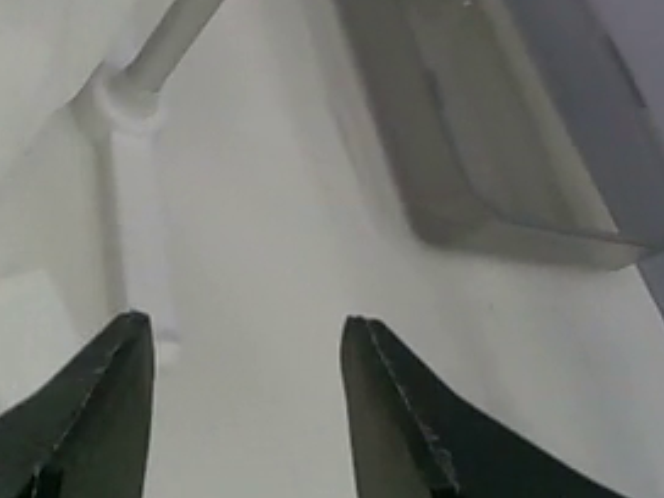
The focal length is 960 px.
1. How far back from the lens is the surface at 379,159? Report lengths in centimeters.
Approx. 77.8cm
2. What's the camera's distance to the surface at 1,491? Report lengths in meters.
Approx. 0.074m
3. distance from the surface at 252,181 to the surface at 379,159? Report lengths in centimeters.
Approx. 14.3cm
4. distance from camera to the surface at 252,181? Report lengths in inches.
Approx. 26.5in
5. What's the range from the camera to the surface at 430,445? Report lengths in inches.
Approx. 3.5in
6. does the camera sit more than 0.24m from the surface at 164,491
Yes
